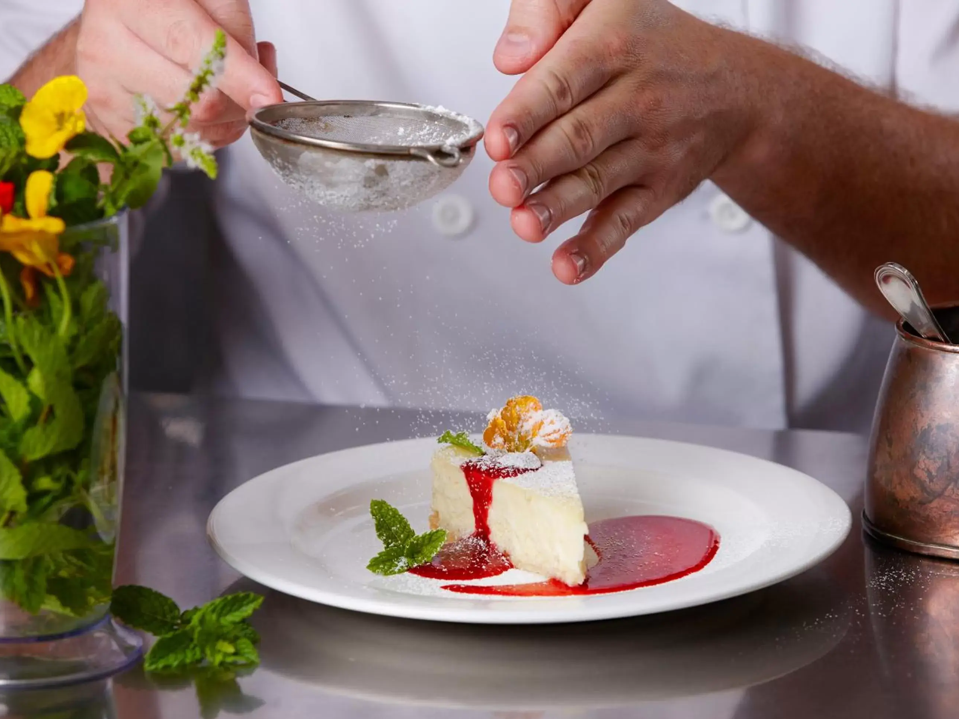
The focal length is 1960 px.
A grasp on the slice of cheesecake at (516, 496) requires a jaw opening of about 69 millimeters.
The fine mesh sieve at (364, 151) sits 783 millimeters from the camera.
The estimated distance from the fine mesh sieve at (364, 151) to the slice of cheesecake at (516, 496) is 165 millimeters.
